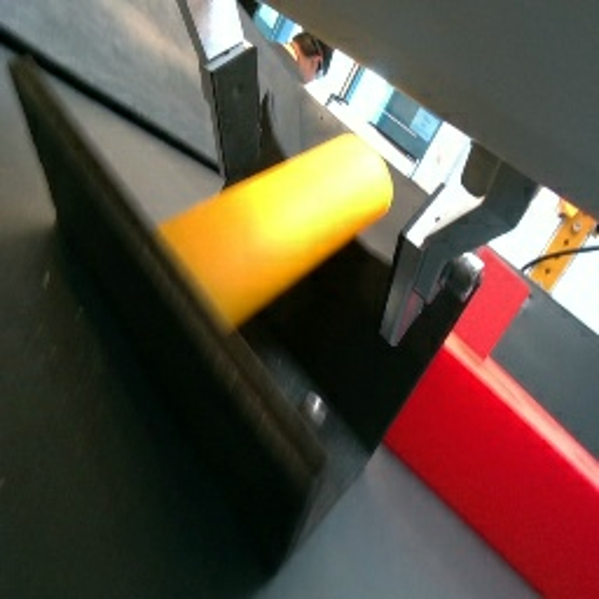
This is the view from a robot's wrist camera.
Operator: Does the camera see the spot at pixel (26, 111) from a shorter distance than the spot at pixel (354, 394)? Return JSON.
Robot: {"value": true}
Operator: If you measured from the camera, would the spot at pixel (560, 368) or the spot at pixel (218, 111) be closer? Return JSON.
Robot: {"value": "spot at pixel (218, 111)"}
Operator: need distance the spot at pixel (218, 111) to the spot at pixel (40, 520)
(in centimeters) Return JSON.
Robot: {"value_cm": 11}
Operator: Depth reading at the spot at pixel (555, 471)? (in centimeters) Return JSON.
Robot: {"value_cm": 17}
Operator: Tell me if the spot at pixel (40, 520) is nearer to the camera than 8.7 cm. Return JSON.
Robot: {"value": true}
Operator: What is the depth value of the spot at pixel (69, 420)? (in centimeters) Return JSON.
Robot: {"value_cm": 8}
